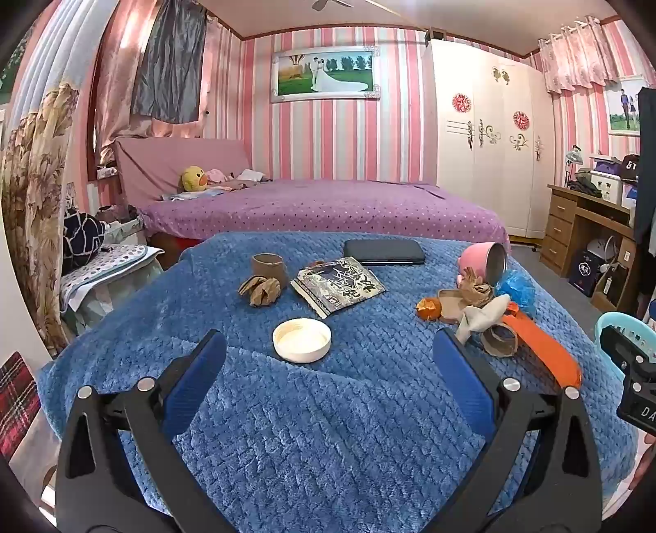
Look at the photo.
**distance camera the purple bed at column 328, row 205
(in cm)**
The depth is 117.3 cm.

**Along the viewing direction, how far away is the black-and-white snack wrapper at column 338, row 285 in cm?**
Roughly 36.3 cm.

**Measure how far the purple bed at column 328, row 205 and the surface at column 469, row 176 are from each other. (in cm)**
approx 180.7 cm

**how far away is the cardboard tube at column 269, row 267 from the camera in this shot
(in cm)**
I'd say 34.6 cm.

**quick q: the blue blanket at column 287, row 410 under 27 cm from the cam?**
yes

